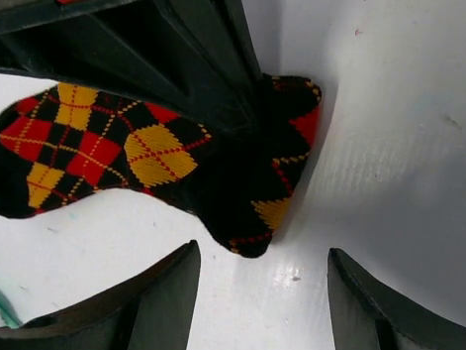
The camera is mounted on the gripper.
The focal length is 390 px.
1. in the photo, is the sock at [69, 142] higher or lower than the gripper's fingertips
In the photo, the sock at [69, 142] appears higher than the gripper's fingertips.
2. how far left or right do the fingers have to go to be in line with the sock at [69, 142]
Looks like 132 mm to the left.
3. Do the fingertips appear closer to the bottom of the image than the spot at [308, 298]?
No.
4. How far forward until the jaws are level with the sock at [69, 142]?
110 mm or so.
